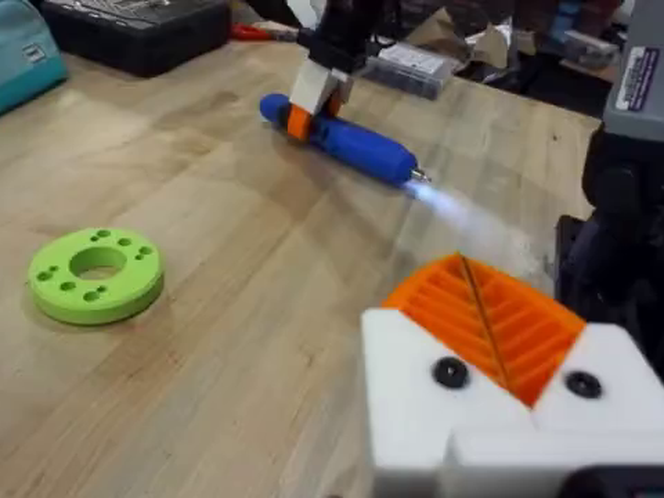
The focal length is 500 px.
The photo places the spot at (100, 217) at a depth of 436 millimetres.
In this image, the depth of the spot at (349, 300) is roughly 406 millimetres.
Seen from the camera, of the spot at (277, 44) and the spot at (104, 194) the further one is the spot at (277, 44).
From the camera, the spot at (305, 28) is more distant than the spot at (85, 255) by 151 millimetres.
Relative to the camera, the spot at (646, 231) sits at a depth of 424 millimetres.
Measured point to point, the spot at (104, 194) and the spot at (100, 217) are 37 millimetres apart.
